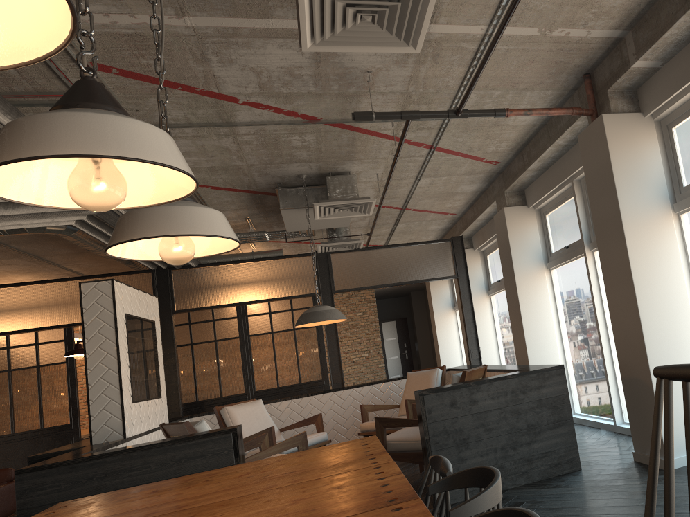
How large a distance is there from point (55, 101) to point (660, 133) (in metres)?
4.20

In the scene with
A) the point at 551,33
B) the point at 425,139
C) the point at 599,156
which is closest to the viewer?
the point at 551,33

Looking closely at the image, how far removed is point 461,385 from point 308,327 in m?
5.45

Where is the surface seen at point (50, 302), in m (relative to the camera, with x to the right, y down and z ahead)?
(-3.41, 0.54, 8.48)

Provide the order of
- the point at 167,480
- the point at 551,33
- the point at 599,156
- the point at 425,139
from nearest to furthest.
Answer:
the point at 167,480 → the point at 551,33 → the point at 599,156 → the point at 425,139

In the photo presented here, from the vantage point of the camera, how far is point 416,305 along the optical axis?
1496 centimetres

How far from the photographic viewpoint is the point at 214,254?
2198 millimetres

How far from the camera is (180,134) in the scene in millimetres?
5160

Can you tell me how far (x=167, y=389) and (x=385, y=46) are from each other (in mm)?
6340

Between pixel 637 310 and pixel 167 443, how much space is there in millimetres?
3240

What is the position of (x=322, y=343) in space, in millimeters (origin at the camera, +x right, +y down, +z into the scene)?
(-307, 1321, 9465)

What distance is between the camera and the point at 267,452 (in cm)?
479

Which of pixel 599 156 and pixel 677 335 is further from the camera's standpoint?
pixel 599 156

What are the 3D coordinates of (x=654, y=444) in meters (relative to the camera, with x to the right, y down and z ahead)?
(0.49, 0.31, 0.84)

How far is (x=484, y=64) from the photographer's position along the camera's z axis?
3.41 meters

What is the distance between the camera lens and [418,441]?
4.82 metres

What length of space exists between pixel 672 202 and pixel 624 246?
58cm

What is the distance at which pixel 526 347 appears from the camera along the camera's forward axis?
650 centimetres

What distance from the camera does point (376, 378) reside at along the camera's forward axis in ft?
42.8

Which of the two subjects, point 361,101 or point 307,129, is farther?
point 307,129

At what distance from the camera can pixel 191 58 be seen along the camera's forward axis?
399 centimetres

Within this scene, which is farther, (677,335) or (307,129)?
(307,129)

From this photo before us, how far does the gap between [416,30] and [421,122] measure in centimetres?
219
